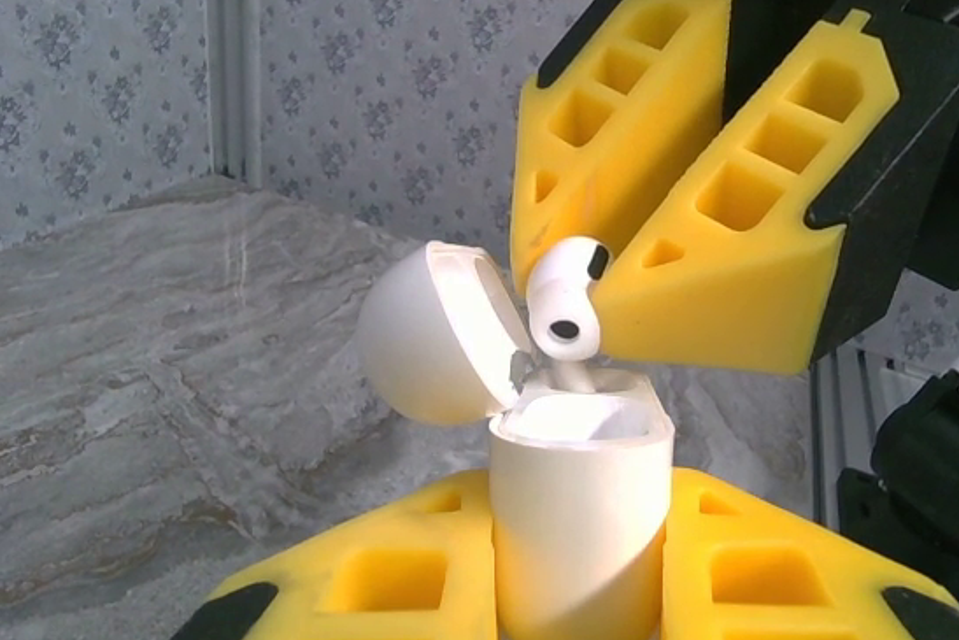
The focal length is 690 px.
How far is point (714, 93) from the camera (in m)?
0.136
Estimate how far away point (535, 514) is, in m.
0.071
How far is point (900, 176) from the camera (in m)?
0.102
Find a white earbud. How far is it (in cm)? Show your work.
Position in the image: (563, 277)
Opposite edges: (526, 294), (590, 300)
Size in pixels = √((590 − 526)² + (300 − 294)²) = 64 px
Physical size ≈ 1.0 cm
Depth = focal length × physical size ÷ size in pixels = 690 × 1.0 ÷ 64 = 10.8 cm
